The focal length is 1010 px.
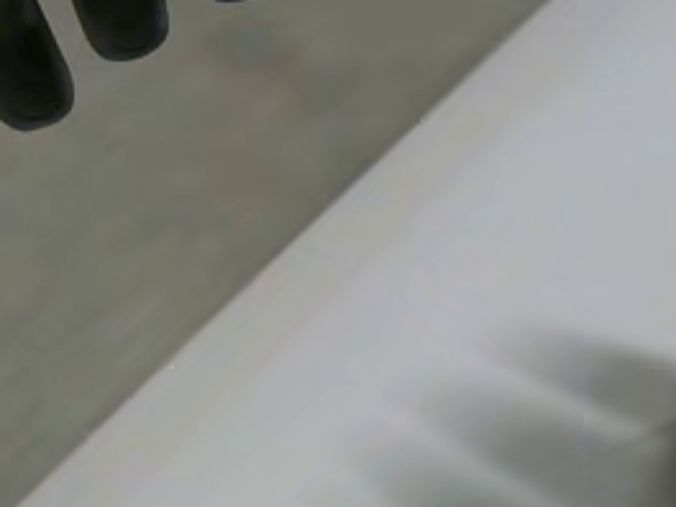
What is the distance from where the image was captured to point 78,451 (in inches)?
22.73

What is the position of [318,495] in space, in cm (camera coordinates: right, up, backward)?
(-0.6, -7.4, -30.4)

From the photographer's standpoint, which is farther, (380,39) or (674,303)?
(380,39)

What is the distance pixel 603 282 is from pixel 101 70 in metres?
0.38

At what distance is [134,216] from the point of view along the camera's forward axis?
0.59 metres

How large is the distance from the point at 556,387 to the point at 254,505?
0.12 metres

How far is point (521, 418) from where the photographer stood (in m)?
0.26

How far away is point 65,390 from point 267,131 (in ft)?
0.63

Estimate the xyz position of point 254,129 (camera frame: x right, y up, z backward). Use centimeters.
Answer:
(-4.8, 7.3, -61.0)

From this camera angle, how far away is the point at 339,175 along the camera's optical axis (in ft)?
2.05

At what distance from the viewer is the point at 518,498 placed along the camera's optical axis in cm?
22.8

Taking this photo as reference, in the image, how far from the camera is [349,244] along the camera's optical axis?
511 mm

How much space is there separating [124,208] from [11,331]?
0.306ft

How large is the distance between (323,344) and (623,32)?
7.98 inches

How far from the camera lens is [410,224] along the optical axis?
0.46 m

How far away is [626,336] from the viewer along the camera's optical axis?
0.820 feet

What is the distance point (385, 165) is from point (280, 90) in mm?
77

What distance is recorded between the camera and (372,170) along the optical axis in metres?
0.62

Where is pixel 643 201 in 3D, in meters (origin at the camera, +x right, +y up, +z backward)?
(0.094, 0.016, -0.304)
